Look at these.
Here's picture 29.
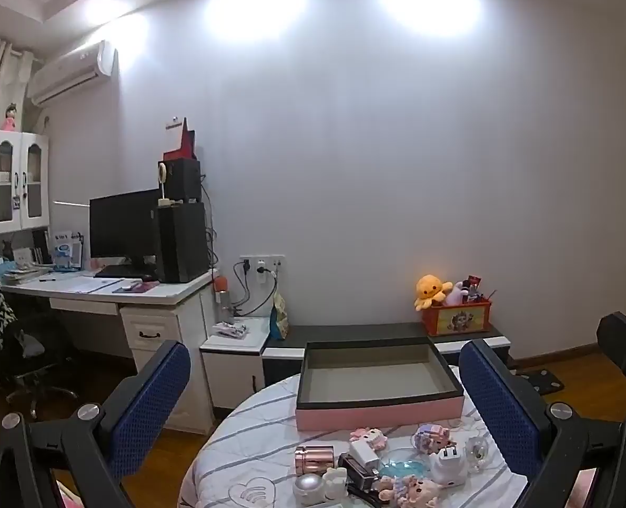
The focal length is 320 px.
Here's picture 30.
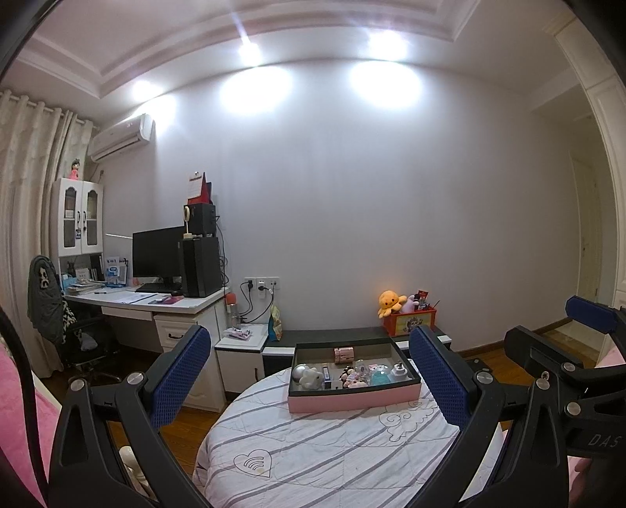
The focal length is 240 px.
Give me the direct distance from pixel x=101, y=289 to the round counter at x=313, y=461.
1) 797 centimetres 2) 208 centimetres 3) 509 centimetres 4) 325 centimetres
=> 2) 208 centimetres
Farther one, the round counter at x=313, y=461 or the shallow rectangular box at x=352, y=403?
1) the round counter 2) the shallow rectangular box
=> 2) the shallow rectangular box
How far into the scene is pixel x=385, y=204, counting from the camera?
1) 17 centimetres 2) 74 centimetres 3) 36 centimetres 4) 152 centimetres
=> 4) 152 centimetres
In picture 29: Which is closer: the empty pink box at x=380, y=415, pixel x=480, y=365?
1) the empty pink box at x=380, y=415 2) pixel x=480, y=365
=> 2) pixel x=480, y=365
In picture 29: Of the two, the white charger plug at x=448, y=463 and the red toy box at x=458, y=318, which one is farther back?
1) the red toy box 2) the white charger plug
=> 1) the red toy box
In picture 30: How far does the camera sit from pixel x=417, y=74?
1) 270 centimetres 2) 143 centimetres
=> 2) 143 centimetres
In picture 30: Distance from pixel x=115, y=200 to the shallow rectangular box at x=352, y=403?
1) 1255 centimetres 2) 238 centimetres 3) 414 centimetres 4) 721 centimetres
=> 2) 238 centimetres
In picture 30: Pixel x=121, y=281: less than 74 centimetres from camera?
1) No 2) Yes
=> 1) No
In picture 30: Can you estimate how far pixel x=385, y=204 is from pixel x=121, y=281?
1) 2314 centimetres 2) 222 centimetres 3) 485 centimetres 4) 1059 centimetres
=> 2) 222 centimetres
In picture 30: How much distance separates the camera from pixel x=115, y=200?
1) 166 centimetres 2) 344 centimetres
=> 1) 166 centimetres
